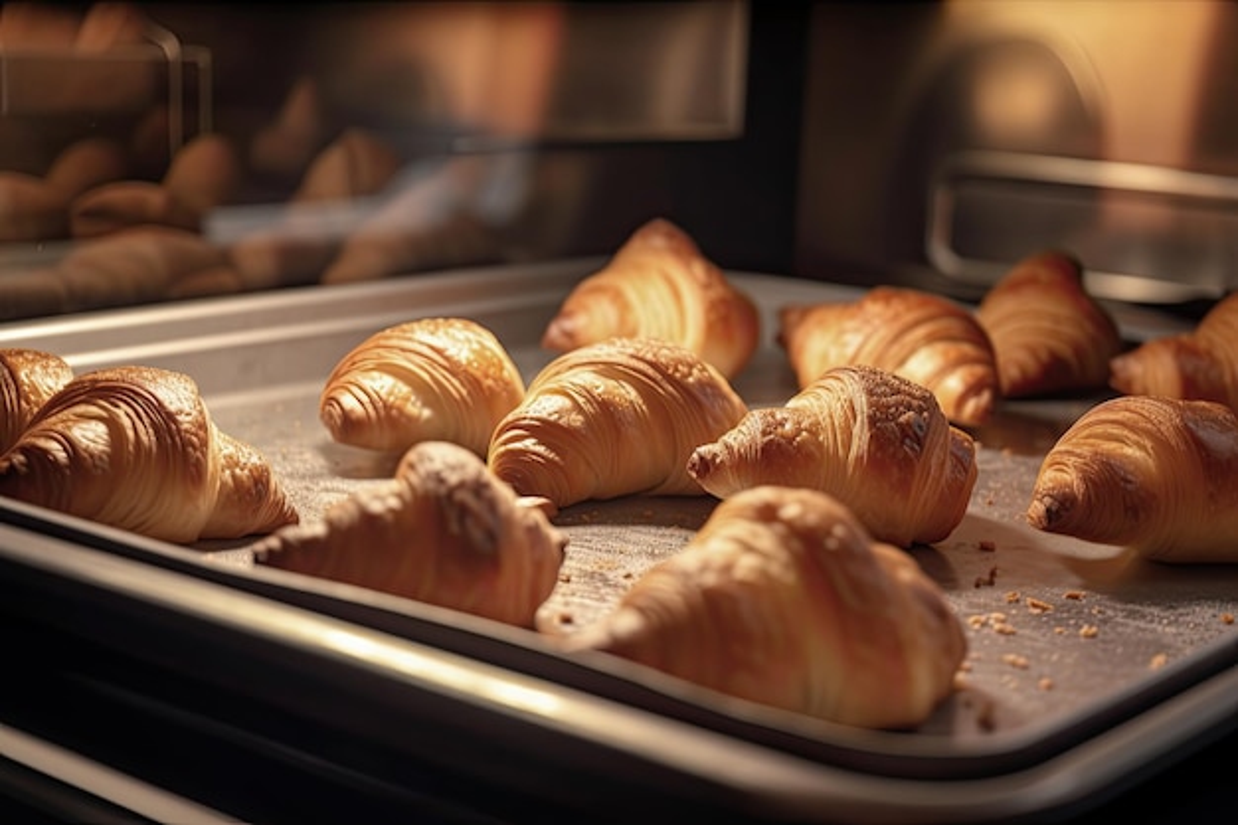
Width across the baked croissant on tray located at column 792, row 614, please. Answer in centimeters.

6.7 centimeters

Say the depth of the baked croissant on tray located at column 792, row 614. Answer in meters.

0.814 meters

